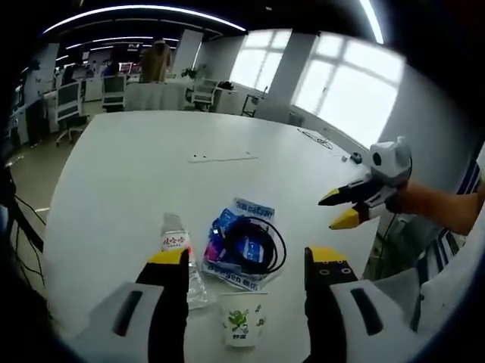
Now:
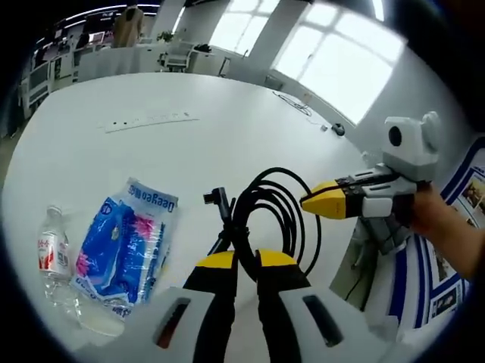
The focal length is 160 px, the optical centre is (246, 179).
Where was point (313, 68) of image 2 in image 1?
[328, 101]
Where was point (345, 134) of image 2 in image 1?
[362, 162]
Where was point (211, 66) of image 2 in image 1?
[234, 104]
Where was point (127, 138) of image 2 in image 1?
[213, 169]
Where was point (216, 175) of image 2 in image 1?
[284, 198]
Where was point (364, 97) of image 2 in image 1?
[376, 124]
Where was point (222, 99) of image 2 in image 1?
[266, 140]
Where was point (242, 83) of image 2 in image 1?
[272, 123]
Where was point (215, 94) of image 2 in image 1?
[259, 135]
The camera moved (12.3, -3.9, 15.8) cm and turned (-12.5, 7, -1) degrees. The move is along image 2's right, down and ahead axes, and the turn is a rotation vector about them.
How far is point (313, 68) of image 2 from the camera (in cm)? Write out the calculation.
Same point in image 1: (328, 101)
Lens distortion: too large to triangulate
Depth by eye ≈ 185.3 cm
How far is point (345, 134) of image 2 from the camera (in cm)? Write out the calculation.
Same point in image 1: (362, 162)
Lens distortion: too large to triangulate
Depth by eye ≈ 184.4 cm
